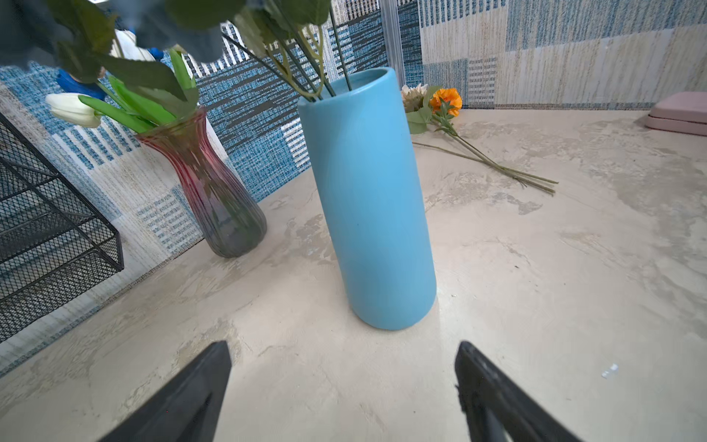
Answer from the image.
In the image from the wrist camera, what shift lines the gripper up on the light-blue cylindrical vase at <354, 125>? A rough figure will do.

11 mm right and 65 mm up should do it.

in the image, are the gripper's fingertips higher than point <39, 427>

Yes.

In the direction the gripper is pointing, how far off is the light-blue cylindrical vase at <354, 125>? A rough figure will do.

That'd be 98 mm.

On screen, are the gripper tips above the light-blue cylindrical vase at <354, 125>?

No.

